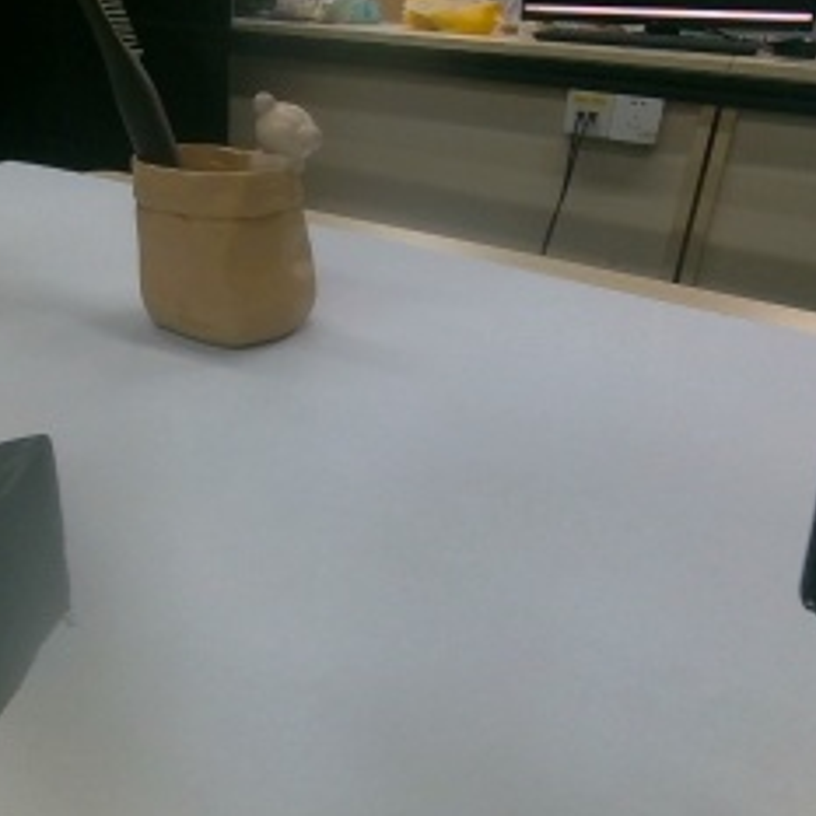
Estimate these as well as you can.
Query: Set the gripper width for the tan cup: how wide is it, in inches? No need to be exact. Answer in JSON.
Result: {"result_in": 3}
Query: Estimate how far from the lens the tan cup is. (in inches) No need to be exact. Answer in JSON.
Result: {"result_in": 13}
